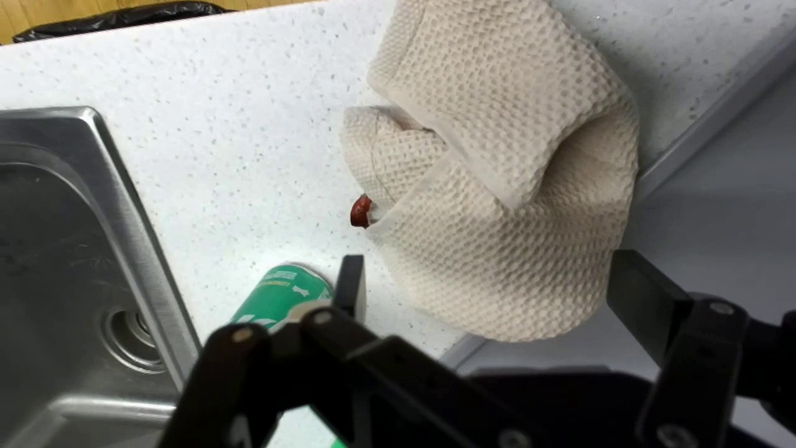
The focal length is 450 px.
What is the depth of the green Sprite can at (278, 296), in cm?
29.8
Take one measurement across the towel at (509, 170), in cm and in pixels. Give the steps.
True size ≈ 14.4 cm
Edge pixels: (351, 170), (635, 170)
Apparent size = 635 − 351 = 284 px
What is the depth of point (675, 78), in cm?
23.0
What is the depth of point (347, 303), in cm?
12.6
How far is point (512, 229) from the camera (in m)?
0.214
